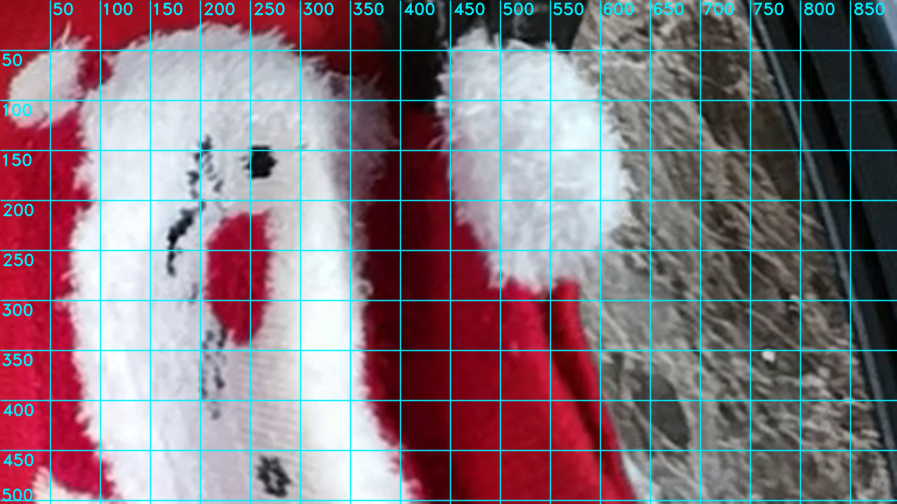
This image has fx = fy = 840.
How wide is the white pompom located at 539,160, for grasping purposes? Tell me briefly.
I'd say 15 millimetres.
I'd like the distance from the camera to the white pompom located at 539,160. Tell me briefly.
Somewhere near 68 millimetres.
